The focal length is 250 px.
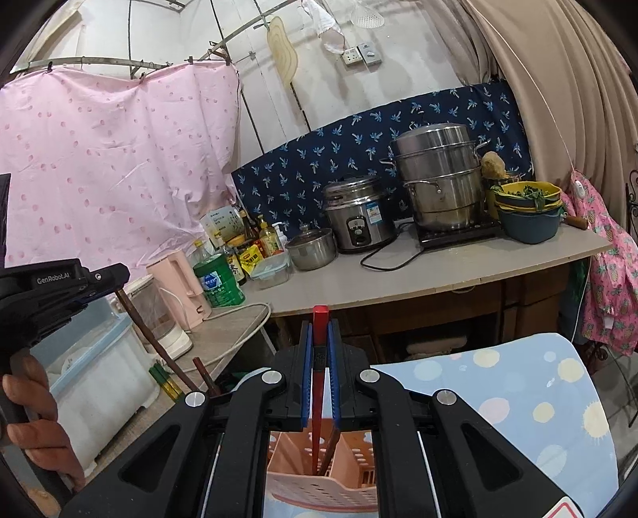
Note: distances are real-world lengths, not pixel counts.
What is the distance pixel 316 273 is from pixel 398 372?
0.534 m

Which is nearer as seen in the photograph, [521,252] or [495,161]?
[521,252]

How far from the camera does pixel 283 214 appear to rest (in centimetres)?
126.7

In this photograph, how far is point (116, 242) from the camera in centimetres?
60.7

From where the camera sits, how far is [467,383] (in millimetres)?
294

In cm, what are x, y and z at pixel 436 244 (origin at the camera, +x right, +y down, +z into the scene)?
(36.4, -4.6, 70.5)

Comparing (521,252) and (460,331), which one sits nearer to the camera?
(521,252)

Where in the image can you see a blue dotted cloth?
[519,399]

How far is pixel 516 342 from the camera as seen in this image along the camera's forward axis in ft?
1.019

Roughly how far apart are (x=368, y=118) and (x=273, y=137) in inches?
20.58

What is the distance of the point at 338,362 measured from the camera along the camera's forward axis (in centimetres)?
8.5

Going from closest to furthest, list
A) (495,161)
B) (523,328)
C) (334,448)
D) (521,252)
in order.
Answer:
(334,448) → (521,252) → (523,328) → (495,161)

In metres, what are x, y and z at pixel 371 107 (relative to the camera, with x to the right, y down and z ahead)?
(0.245, -0.722, 0.997)

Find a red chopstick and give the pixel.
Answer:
(318, 383)

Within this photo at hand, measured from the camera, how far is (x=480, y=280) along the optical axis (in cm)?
48.9

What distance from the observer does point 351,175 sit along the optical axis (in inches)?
41.68

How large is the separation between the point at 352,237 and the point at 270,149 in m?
0.722

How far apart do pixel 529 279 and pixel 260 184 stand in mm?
1222

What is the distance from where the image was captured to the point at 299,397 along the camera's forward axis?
2.67 inches
